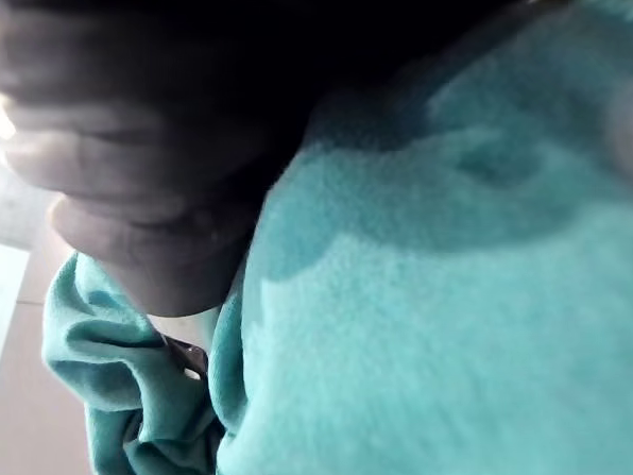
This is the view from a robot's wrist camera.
Input: Guess how far the surface at (502, 80) is from the lens.
Options: 64 mm | 36 mm | 114 mm
Output: 64 mm
Input: Estimate how far from the lens the surface at (583, 2) is.
Options: 65 mm | 39 mm
Output: 65 mm
Input: Give me the range from the camera to the surface at (192, 49).
Options: 39 mm | 64 mm
Output: 64 mm
Input: Let me know the depth of the surface at (306, 196).
Options: 72 mm | 51 mm | 36 mm
Output: 72 mm
Input: distance camera the surface at (368, 283)
Options: 115 mm | 62 mm
Output: 62 mm
